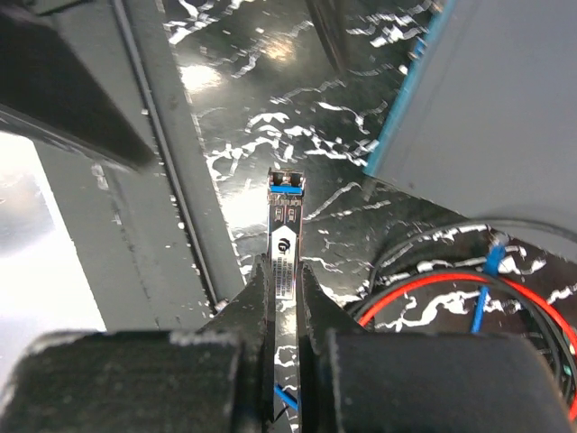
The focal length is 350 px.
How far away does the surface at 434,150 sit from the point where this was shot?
28.2cm
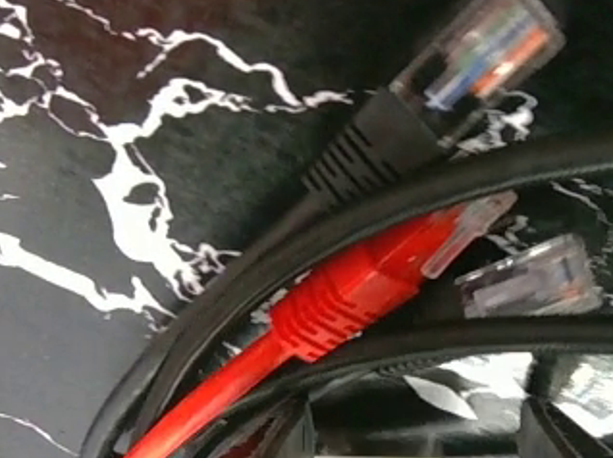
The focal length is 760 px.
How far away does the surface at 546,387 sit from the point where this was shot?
13.9cm
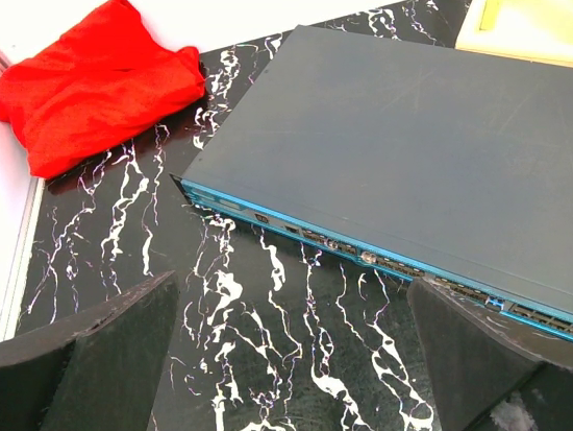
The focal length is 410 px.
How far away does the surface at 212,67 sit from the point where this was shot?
62.7cm
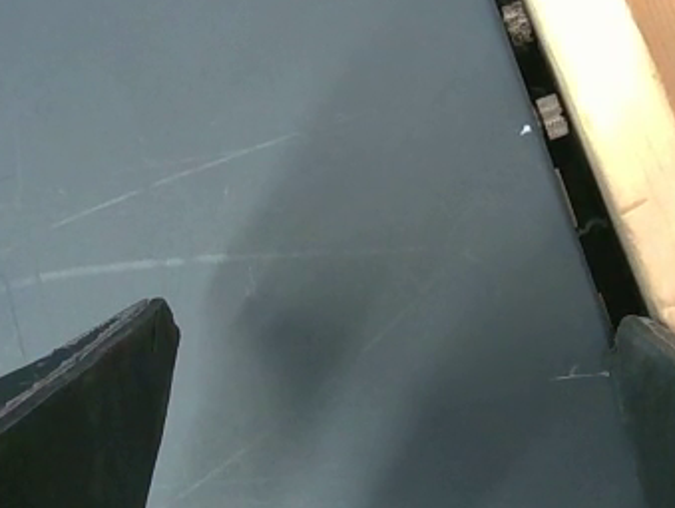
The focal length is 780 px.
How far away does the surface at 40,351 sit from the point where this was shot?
18.6cm
